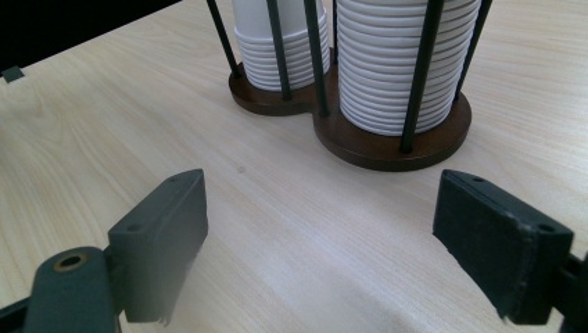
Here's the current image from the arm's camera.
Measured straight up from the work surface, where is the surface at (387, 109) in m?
approximately 0.033 meters
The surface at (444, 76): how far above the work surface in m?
approximately 0.048 meters
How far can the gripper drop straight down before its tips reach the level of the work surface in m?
approximately 0.060 meters
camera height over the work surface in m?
approximately 0.146 meters
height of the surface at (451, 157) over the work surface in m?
approximately 0.000 meters
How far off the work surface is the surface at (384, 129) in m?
approximately 0.018 meters
